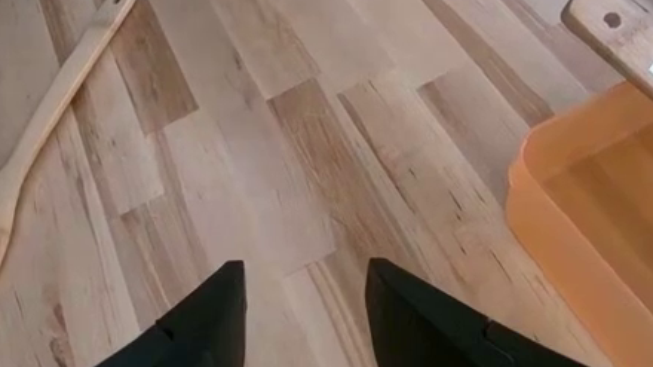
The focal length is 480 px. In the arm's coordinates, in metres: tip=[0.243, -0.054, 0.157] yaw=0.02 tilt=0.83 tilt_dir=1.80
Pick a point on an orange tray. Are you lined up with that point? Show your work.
Orange tray: pixel (619, 208)
Spot straight below the gripper: (360, 361)
Offset right in the picture ≈ 0.149 m
Offset up in the picture ≈ 0.076 m
Picture right, in the arm's axes = (cos(yaw), sin(yaw)) = (cos(0.02), sin(0.02)) = (1.000, 0.020)
Picture up, in the arm's axes = (-sin(yaw), cos(yaw)) = (-0.020, 1.000)
Move = offset right × picture right + offset up × picture up = 0.149 × (1.000, 0.020) + 0.076 × (-0.020, 1.000) = (0.147, 0.079) m
New position = tip + move = (0.243, -0.054) + (0.147, 0.079) = (0.390, 0.025) m
Length of the move = √(0.147² + 0.079²) = 0.167 m
Lined up (within 0.02 m)? 0.167 ≥ 0.02, so no
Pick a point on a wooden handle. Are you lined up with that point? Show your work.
Wooden handle: pixel (609, 23)
Spot straight below the gripper: (360, 361)
Offset right in the picture ≈ 0.129 m
Offset up in the picture ≈ 0.133 m
Picture right, in the arm's axes = (cos(yaw), sin(yaw)) = (cos(0.02), sin(0.02)) = (1.000, 0.020)
Picture up, in the arm's axes = (-sin(yaw), cos(yaw)) = (-0.020, 1.000)
Move = offset right × picture right + offset up × picture up = 0.129 × (1.000, 0.020) + 0.133 × (-0.020, 1.000) = (0.126, 0.136) m
New position = tip + move = (0.243, -0.054) + (0.126, 0.136) = (0.369, 0.082) m
Length of the move = √(0.126² + 0.136²) = 0.185 m
Lined up (within 0.02 m)? 0.185 ≥ 0.02, so no
